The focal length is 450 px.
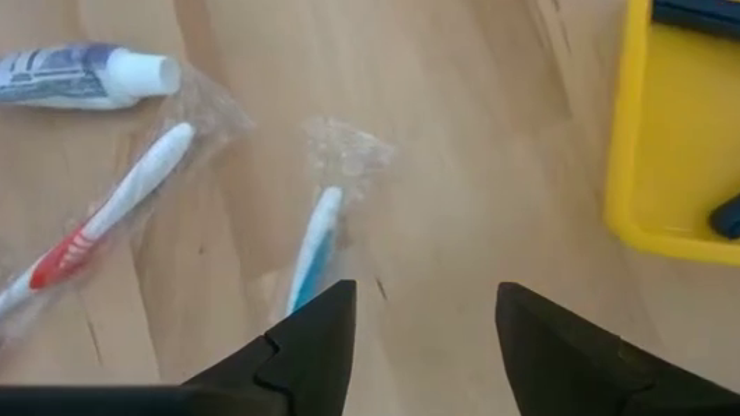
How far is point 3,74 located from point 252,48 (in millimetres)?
102

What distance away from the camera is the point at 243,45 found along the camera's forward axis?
19.6 cm

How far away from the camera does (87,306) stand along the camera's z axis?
19.6 cm

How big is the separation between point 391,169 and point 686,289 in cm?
11.2

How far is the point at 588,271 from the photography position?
0.154 m

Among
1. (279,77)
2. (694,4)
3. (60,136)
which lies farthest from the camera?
(60,136)

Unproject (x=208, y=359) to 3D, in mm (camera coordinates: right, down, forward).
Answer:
(-64, 60, 181)

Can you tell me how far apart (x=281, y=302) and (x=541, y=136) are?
0.384 ft

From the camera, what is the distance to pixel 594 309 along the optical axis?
0.152 meters

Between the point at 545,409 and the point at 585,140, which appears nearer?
the point at 545,409

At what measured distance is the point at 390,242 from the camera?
0.171 metres

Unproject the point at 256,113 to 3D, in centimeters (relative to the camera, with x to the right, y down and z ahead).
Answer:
(-4.7, -3.9, 19.1)

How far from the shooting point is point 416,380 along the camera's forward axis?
0.162m

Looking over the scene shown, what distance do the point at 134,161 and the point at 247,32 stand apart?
0.074 m

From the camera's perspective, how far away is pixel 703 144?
0.150 metres

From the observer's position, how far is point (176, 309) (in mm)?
187

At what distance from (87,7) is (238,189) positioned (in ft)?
0.388

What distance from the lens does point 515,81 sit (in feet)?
0.555

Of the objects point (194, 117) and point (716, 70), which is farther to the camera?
point (194, 117)

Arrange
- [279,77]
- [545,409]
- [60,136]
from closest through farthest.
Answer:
[545,409]
[279,77]
[60,136]

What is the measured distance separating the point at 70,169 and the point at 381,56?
0.482ft

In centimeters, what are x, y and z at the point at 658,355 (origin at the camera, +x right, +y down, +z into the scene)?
(9.8, 5.0, 14.6)

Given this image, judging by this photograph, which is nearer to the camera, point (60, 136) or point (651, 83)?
point (651, 83)
